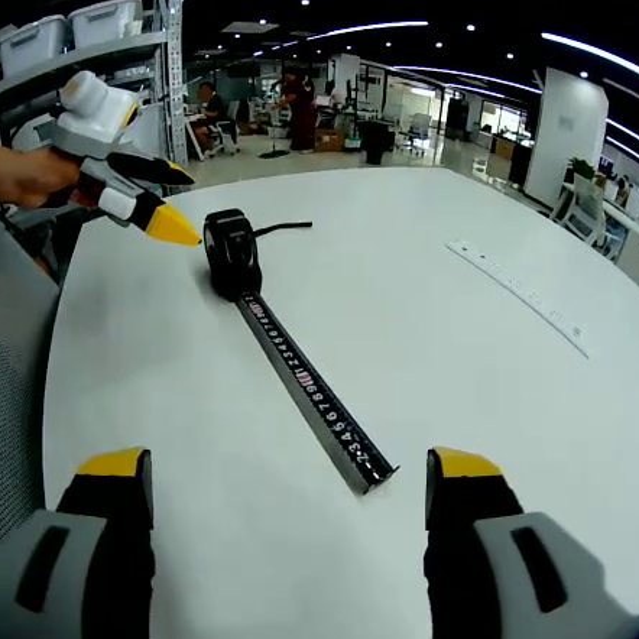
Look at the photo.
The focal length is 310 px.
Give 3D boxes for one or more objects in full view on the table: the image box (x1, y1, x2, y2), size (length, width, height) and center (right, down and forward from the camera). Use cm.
black tape measure: [204, 208, 396, 494], [27.1, 4.6, 7.7], [-3.1, 0.5, 23.8] cm

